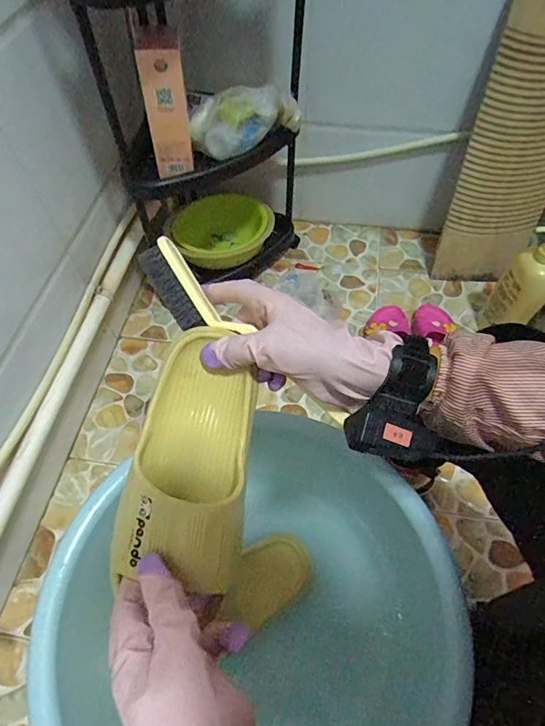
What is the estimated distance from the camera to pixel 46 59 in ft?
2.10

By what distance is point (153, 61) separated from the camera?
60.6cm

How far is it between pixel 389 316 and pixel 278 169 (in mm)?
444

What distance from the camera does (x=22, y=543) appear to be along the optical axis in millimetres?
784

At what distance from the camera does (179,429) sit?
0.35 meters

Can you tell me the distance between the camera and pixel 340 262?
1.10 m

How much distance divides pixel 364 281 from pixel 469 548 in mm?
628

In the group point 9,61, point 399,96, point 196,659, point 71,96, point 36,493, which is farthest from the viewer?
point 399,96

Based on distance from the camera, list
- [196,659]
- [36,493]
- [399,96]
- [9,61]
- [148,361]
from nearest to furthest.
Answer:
[196,659] → [9,61] → [36,493] → [148,361] → [399,96]

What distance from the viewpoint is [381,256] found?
3.647 feet

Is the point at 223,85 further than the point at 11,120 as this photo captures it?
Yes

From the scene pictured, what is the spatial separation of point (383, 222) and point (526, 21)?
1.750ft

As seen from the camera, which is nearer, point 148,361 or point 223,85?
point 223,85

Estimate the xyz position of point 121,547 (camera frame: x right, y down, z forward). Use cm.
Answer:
(-11.2, 13.7, 32.1)

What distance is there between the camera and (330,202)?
1.10 m

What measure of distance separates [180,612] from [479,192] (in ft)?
3.25

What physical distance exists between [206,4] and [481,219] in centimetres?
68.5

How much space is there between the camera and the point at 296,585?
0.55 m

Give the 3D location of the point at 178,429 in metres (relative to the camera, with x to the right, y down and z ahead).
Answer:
(-0.077, 0.054, 0.352)

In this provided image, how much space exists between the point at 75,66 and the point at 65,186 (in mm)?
184

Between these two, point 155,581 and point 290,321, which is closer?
point 155,581

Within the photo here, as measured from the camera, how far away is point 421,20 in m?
0.79

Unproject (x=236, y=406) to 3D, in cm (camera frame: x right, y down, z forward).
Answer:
(-3.0, 3.7, 36.3)
